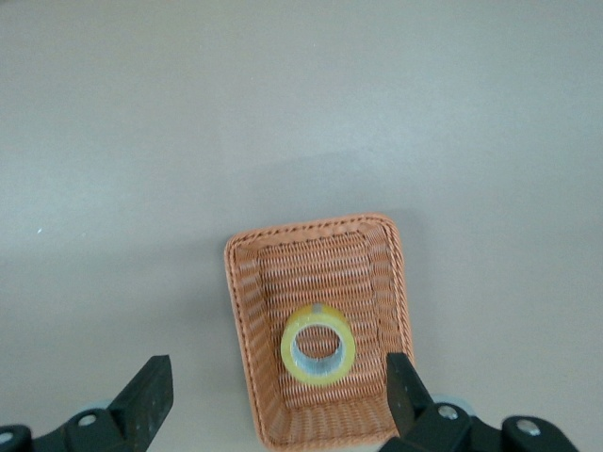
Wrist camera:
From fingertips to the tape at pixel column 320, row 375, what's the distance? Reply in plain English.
The fingertips are 42.0 centimeters from the tape.
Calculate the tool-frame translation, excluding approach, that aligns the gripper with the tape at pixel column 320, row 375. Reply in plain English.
Go 4.0 centimeters to the right and 20.7 centimeters down.
